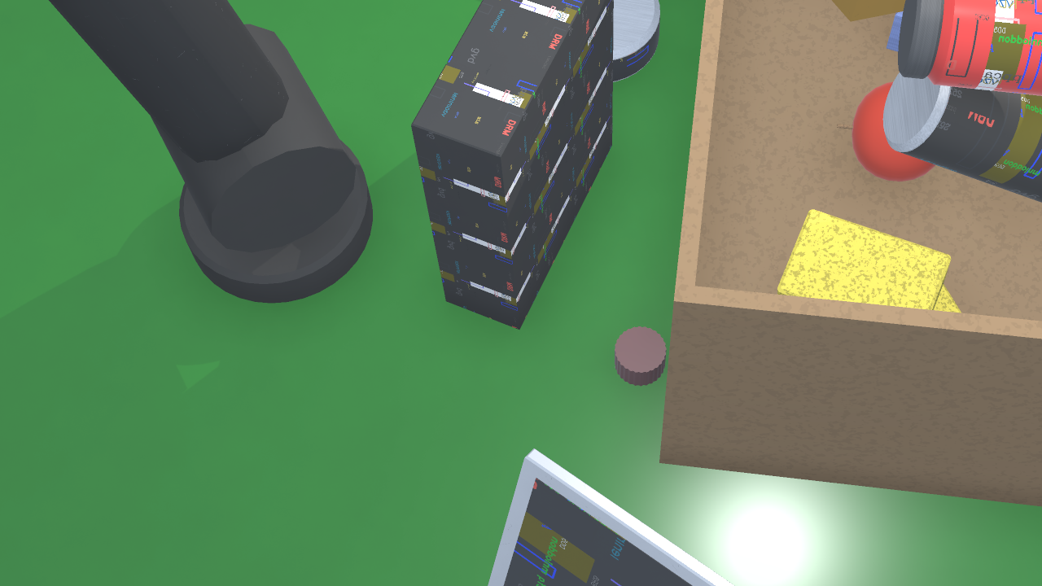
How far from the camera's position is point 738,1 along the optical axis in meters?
1.109

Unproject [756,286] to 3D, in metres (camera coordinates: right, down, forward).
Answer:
(0.154, -0.004, 1.001)

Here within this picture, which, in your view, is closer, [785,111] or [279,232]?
[279,232]

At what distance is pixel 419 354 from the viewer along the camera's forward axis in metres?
0.993

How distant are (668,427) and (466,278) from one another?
163 millimetres

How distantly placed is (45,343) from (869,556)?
54.4 centimetres

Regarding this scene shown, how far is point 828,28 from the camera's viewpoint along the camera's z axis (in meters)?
1.093

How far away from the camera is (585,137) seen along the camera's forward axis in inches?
38.52

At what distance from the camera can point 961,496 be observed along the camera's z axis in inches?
36.65

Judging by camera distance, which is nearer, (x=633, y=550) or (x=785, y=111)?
(x=633, y=550)

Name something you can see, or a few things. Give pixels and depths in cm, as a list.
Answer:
- cap (640, 356): 96.3 cm
- box (514, 146): 83.1 cm

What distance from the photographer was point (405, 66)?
1100 mm

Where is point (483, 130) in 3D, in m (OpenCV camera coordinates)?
(-0.020, -0.087, 0.820)

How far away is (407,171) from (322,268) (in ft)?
0.351

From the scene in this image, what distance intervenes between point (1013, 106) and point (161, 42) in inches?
19.72

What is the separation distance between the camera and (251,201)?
91.2 cm

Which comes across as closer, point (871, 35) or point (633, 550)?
point (633, 550)

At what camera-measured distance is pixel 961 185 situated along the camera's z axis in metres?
1.029
